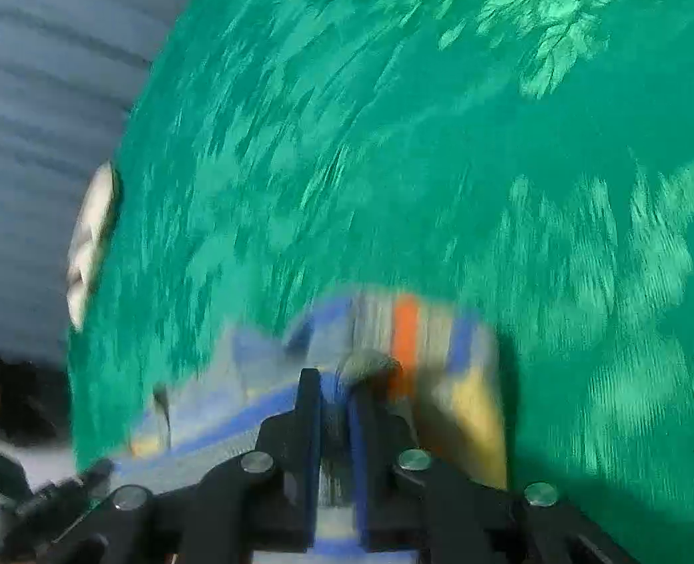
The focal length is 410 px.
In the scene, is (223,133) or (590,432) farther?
(223,133)

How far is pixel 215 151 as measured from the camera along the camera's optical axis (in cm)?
36.4

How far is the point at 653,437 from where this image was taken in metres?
0.07

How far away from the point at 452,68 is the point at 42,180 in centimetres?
222.9

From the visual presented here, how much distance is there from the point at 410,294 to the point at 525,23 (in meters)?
0.12

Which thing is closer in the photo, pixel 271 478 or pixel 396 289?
pixel 271 478

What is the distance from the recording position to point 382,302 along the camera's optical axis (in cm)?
14.8

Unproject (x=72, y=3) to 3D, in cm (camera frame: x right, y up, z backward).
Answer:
(-133.2, 136.6, -132.1)

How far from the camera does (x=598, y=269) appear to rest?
0.10 m

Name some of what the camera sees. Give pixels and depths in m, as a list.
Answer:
- small patterned pillow [95,231]: 0.854 m
- green bedspread [525,84]: 0.125 m

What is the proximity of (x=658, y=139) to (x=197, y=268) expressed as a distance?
31.5 cm

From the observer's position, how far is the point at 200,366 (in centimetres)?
27.6

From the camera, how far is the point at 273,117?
0.28 metres

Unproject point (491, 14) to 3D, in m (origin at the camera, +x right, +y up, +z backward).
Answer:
(0.064, 0.116, -0.143)

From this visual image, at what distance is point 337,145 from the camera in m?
0.20

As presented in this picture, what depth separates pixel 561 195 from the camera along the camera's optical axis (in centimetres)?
10.8

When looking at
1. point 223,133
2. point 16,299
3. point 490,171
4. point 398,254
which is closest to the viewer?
point 490,171

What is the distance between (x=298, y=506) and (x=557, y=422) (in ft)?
0.23
